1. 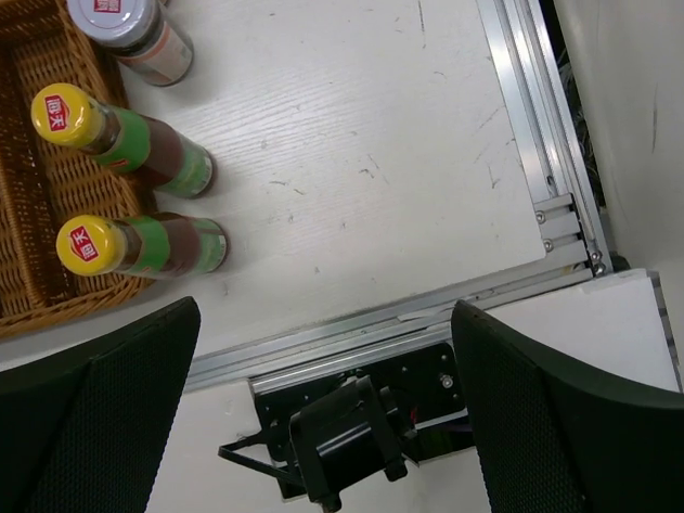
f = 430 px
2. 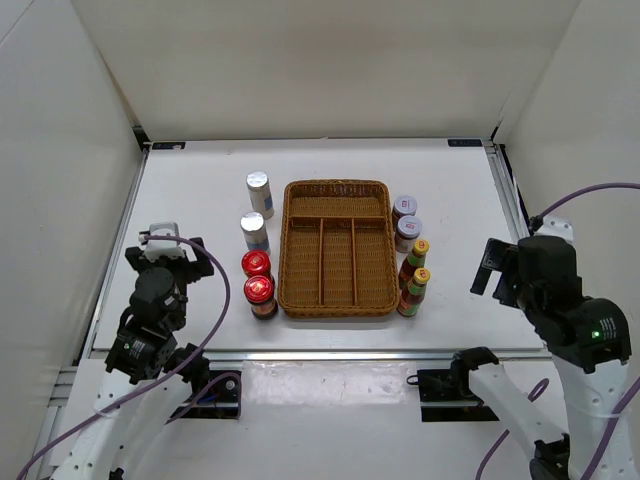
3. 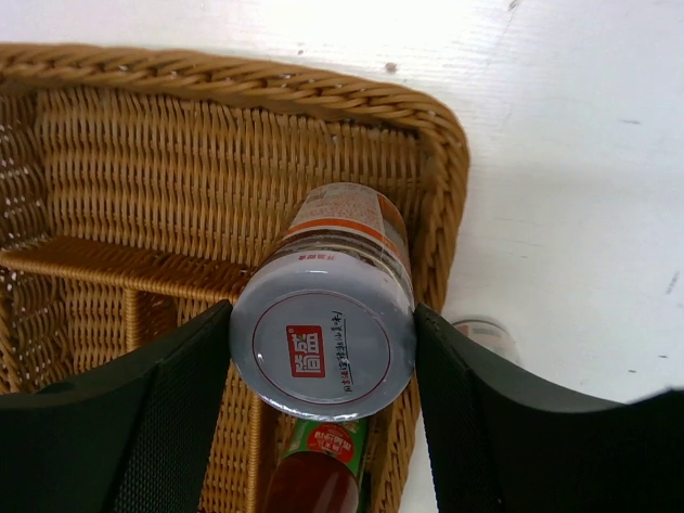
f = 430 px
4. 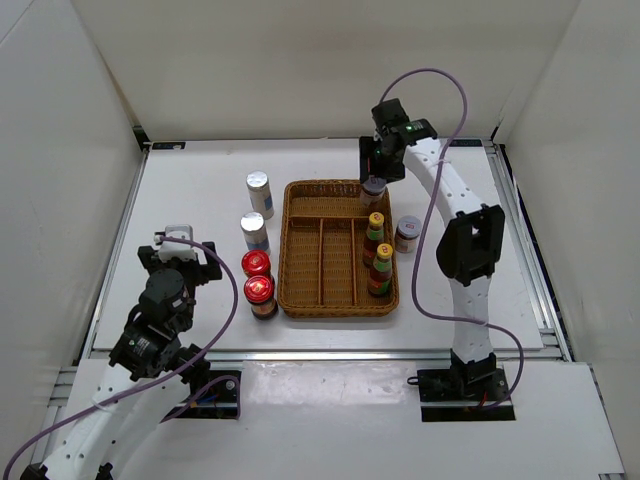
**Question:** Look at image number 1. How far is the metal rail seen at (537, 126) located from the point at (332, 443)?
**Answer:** approx 35.7cm

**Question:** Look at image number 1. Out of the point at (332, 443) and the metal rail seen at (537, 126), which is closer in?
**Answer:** The point at (332, 443) is closer.

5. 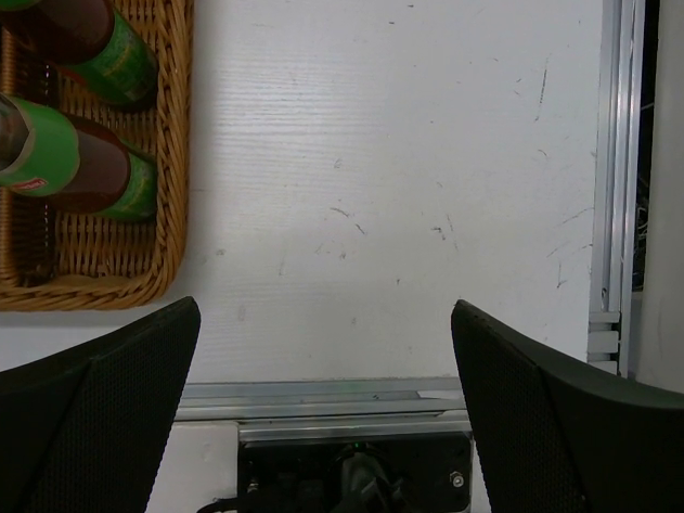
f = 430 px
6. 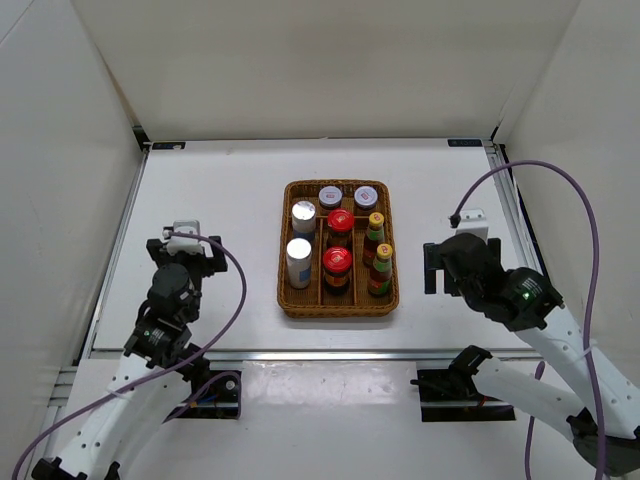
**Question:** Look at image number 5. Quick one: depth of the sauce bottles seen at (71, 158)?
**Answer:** Maybe 19.2cm.

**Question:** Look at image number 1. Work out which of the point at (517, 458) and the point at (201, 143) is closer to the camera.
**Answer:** That would be the point at (517, 458).

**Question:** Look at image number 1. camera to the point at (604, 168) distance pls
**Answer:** About 43.7cm from the camera.

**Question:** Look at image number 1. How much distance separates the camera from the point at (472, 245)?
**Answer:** About 41.0cm.

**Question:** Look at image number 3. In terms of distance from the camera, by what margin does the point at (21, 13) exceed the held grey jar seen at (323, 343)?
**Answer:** Looks like 13.7cm.

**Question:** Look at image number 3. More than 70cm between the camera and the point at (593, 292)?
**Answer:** No

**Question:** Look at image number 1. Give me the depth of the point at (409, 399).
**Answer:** Around 41.0cm.

